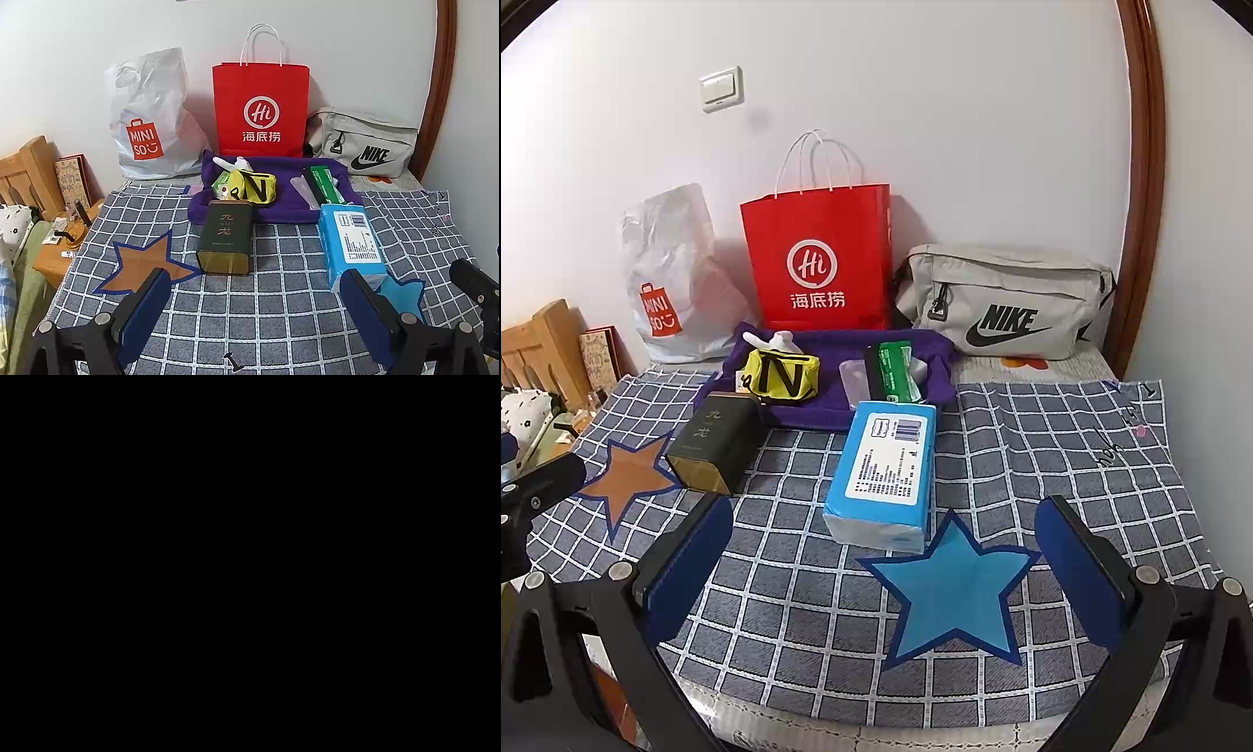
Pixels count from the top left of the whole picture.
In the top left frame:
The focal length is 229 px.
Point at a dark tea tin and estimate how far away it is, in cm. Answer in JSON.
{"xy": [224, 236], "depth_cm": 34.3}
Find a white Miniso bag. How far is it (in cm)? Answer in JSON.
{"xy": [147, 117], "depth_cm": 42.7}
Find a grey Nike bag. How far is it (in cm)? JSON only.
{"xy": [364, 147], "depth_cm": 55.1}
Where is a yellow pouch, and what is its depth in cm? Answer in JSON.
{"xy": [255, 188], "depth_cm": 47.9}
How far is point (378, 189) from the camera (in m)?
0.561
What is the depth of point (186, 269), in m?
0.366
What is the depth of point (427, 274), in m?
0.343
